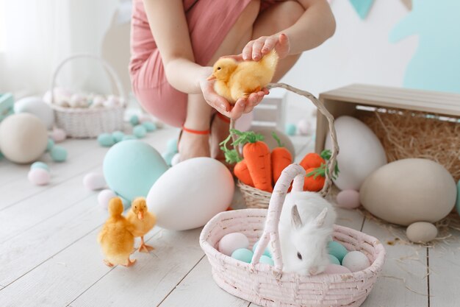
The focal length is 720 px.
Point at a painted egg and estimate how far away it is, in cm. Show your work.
Location: (409, 192)
Edges: (359, 193), (455, 190)
Size in pixels = sqrt((455 - 359)^2 + (193 - 190)^2) = 96 px
Physical size: about 20.3 cm
Depth = focal length * physical size / size in pixels = 720 * 20.3 / 96 = 152.2 cm
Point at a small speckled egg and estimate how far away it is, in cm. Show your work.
Location: (421, 232)
Edges: (405, 233), (437, 231)
Size in pixels = sqrt((437 - 405)^2 + (233 - 231)^2) = 32 px
Physical size: about 6.5 cm
Depth = focal length * physical size / size in pixels = 720 * 6.5 / 32 = 146.2 cm
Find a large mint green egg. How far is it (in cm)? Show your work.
Location: (132, 168)
Edges: (105, 179), (161, 157)
Size in pixels = sqrt((161 - 105)^2 + (179 - 157)^2) = 60 px
Physical size: about 13.3 cm
Depth = focal length * physical size / size in pixels = 720 * 13.3 / 60 = 159.6 cm
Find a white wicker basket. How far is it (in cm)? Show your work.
Location: (87, 115)
Edges: (87, 137), (93, 55)
Size in pixels = sqrt((93 - 87)^2 + (137 - 55)^2) = 82 px
Physical size: about 25.3 cm
Depth = focal length * physical size / size in pixels = 720 * 25.3 / 82 = 222.1 cm
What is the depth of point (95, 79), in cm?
264.9
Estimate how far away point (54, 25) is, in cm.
254.6
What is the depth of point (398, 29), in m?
2.397
